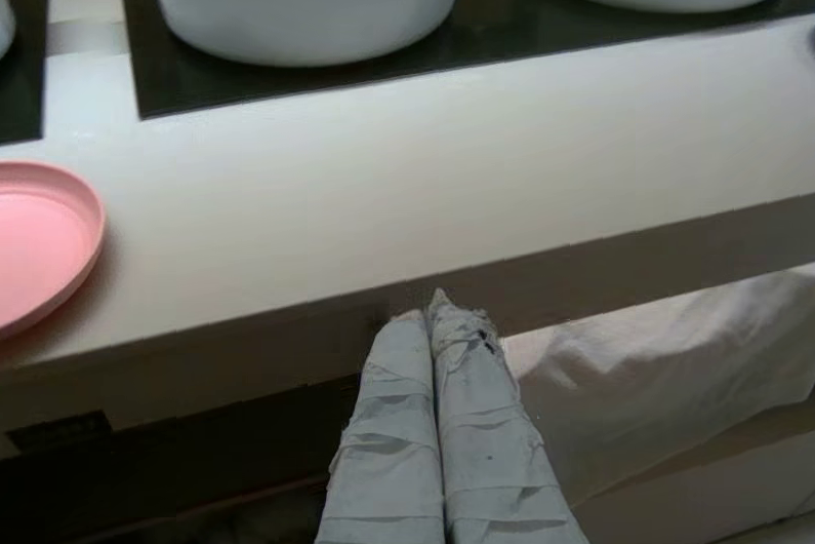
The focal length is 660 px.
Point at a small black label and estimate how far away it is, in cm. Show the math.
Position in the image: (83, 426)
Endpoints: (12, 442), (108, 421)
Size in the image = sqrt((108 - 12)^2 + (442 - 421)^2) = 98 px
Physical size ≈ 6.6 cm
Depth = focal length * physical size / size in the image = 660 * 6.6 / 98 = 44.4 cm
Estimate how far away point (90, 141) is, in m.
0.550
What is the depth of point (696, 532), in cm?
118.7
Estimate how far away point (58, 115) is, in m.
0.573
